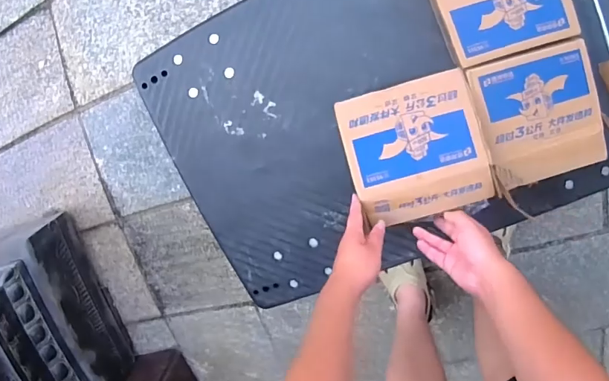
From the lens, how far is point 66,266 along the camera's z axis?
1120mm

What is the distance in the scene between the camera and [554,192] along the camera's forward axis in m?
0.748

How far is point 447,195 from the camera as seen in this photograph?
2.110 ft

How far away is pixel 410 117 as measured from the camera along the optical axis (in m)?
0.654

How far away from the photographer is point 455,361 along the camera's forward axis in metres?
1.142

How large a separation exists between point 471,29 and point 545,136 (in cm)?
20.1

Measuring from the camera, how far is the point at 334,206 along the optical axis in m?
0.841

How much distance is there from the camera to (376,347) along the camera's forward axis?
1166 mm

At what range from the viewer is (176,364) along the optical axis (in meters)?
1.252

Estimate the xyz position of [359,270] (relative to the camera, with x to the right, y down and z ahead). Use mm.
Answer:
(68, 99, 564)

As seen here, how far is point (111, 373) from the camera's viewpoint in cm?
113.1

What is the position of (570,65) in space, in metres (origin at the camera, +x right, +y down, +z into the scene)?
(0.391, -0.198, 0.590)

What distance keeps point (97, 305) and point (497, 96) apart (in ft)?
3.749

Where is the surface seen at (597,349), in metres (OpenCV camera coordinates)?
(0.837, 0.458, 1.075)

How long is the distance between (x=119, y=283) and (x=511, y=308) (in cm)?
111.5
